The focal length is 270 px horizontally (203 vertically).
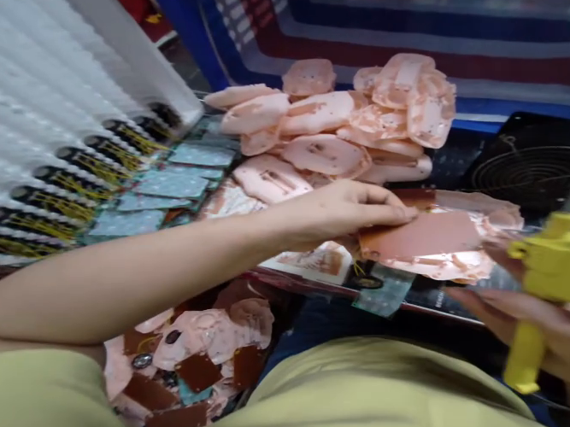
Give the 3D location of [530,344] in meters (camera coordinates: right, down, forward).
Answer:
(0.140, 0.099, 0.122)

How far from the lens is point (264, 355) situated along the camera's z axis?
47.5cm

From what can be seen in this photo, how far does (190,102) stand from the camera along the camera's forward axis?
0.443m

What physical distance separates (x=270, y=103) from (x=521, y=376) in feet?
1.374

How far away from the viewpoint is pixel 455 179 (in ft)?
1.062

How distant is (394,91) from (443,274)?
30.0cm

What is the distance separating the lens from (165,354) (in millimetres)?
466

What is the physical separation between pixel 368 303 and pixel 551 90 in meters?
0.458

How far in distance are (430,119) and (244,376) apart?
0.581 metres

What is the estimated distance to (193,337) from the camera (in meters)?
0.460

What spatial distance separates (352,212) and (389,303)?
0.524 feet

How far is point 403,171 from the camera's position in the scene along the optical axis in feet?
1.064

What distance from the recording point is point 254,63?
49.7 centimetres

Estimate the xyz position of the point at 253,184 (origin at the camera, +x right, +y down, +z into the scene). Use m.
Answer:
(-0.036, -0.047, 0.369)

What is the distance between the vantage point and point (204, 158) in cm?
37.3

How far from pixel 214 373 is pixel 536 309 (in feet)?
1.659

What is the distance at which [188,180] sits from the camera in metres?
0.358

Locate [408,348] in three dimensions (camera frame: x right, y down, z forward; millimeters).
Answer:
(151, 220, 292)
